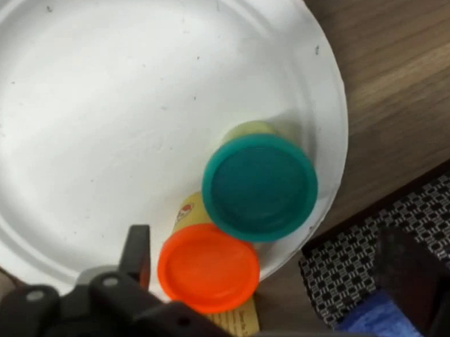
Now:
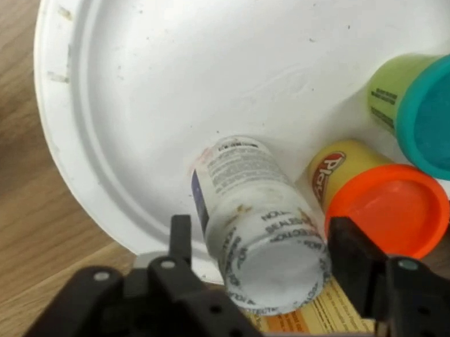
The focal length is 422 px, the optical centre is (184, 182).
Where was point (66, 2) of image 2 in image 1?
out of view
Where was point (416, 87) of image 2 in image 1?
[210, 164]
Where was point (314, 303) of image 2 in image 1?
hidden
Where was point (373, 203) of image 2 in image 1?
[192, 256]
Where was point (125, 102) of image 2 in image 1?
[8, 154]
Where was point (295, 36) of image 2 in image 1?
[148, 104]
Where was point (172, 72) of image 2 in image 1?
[46, 131]
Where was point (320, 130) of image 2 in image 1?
[183, 182]
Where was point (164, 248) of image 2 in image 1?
[46, 277]
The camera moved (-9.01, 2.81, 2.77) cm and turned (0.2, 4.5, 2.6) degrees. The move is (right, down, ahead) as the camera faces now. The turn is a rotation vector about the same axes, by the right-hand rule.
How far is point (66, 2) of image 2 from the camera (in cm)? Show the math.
Same point in image 1: out of view, so can't triangulate
Depth by eye ≈ 16.6 cm
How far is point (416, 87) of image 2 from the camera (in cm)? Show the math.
Same point in image 1: (210, 164)
Lens distortion: small
Without the rotation = (210, 164) rotated by (-0.2, -4.5, -2.6) degrees = (176, 165)
Parallax in x = 176 - 416 = -240 px
Pixels from centre = 176 - 184 = -8 px
Depth = (focal length × move right - pixels from centre × move ahead) / parallax = (422 × (-9.01) - (-8) × 2.77) / (-240) = (-3802.22 - (-22.16)) / (-240) = -3780.06 / (-240) = 15.8 cm
